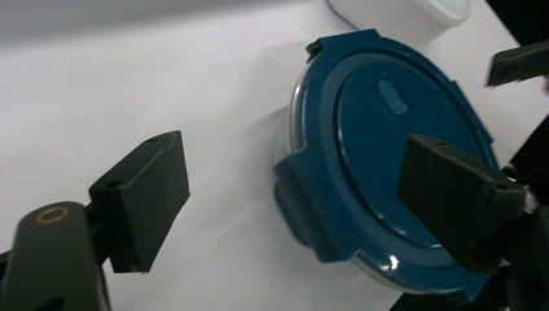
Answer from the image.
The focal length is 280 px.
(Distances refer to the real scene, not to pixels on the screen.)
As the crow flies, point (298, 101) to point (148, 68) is 107 millimeters.
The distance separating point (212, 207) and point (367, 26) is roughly 227 millimeters.
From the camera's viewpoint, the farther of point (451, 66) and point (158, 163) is point (451, 66).
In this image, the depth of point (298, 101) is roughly 134 millimeters.
